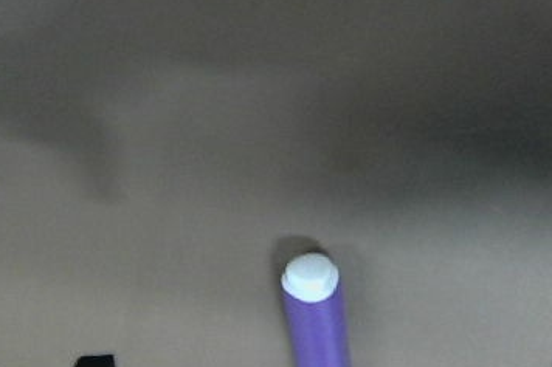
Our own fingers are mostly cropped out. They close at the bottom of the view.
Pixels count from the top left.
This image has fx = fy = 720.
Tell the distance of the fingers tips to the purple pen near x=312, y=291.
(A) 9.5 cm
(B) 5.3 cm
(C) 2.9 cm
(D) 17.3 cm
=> (C)
